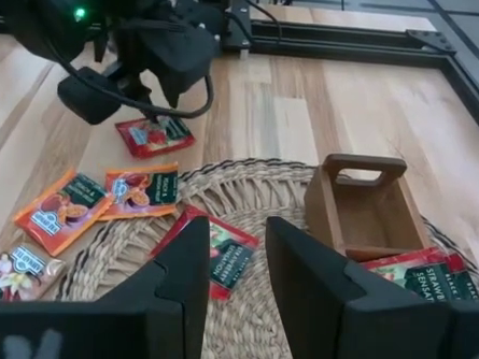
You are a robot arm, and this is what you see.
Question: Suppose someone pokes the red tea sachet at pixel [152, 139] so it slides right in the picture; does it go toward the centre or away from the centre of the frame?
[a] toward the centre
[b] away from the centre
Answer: [a]

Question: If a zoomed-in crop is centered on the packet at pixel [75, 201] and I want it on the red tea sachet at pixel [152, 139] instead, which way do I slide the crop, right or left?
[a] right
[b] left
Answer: [a]

